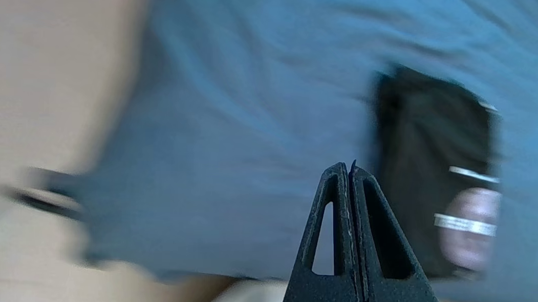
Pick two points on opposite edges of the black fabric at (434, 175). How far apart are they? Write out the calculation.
Actual size ≈ 30.7 cm
Endpoints: (432, 77), (437, 276)
Size in the image = √((437 − 432)² + (276 − 77)²) = 199 px
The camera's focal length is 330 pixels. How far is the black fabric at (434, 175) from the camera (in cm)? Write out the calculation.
Distance from the camera = focal length × actual size ÷ size in the image = 330 × 30.7 ÷ 199 = 50.9 cm
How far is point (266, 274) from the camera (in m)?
0.434
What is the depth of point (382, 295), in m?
0.076
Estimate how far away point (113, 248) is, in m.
0.366
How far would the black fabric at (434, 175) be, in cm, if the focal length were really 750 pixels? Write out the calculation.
Distance from the camera = focal length × actual size ÷ size in the image = 750 × 30.7 ÷ 199 = 115.7 cm
